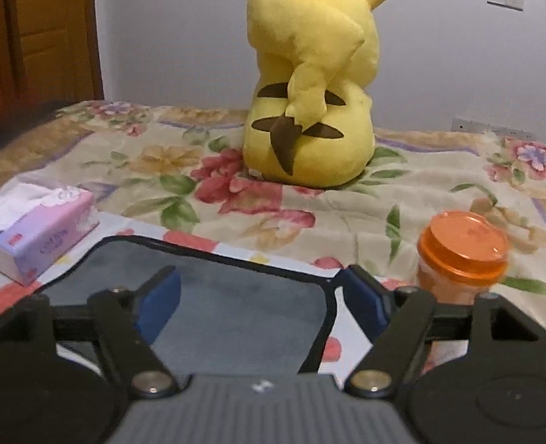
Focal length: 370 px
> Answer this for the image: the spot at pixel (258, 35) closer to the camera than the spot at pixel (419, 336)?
no
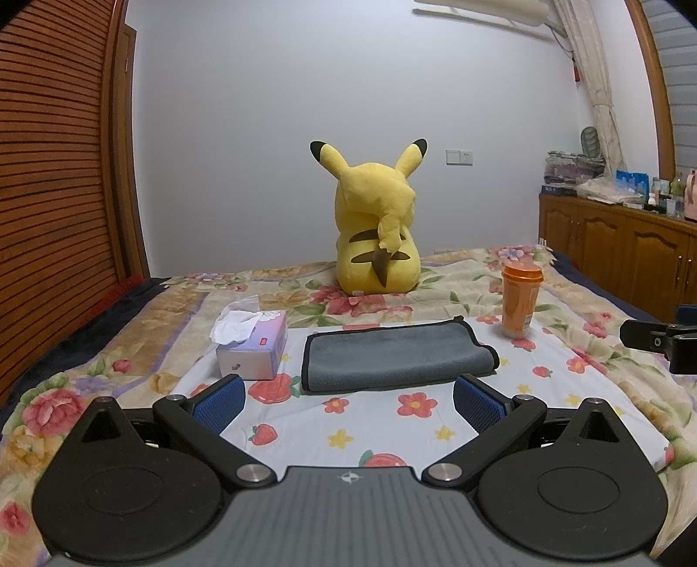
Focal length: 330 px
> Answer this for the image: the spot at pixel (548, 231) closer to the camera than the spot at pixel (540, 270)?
no
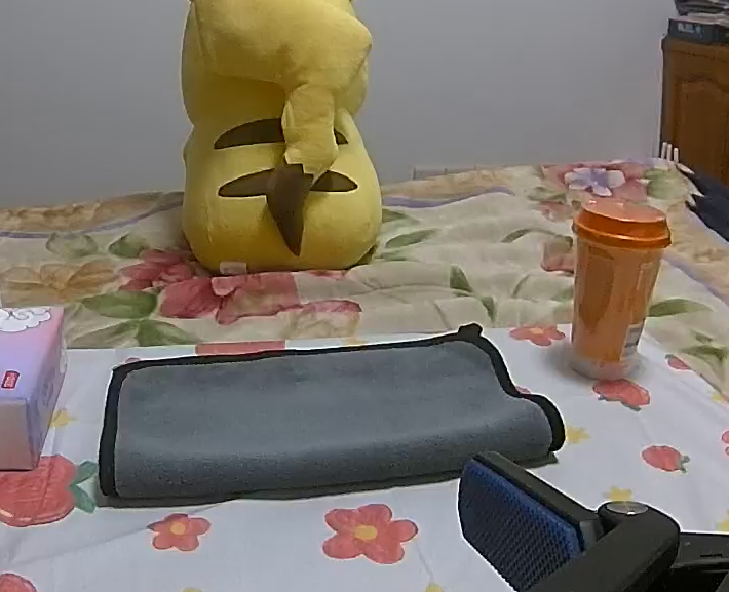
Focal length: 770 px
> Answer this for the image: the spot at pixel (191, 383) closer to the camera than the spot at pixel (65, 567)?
no
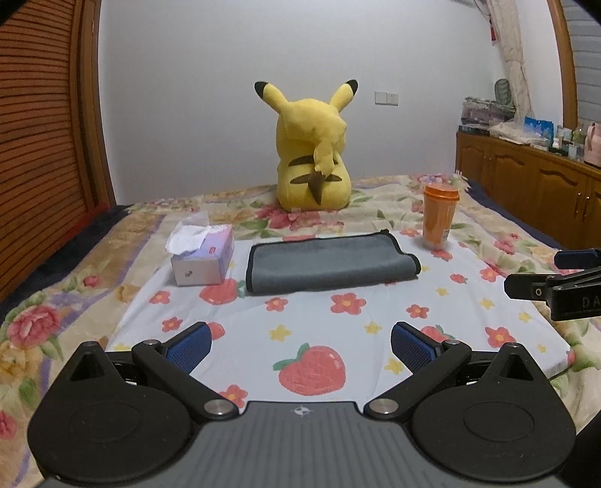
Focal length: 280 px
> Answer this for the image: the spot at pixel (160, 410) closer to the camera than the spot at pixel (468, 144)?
yes
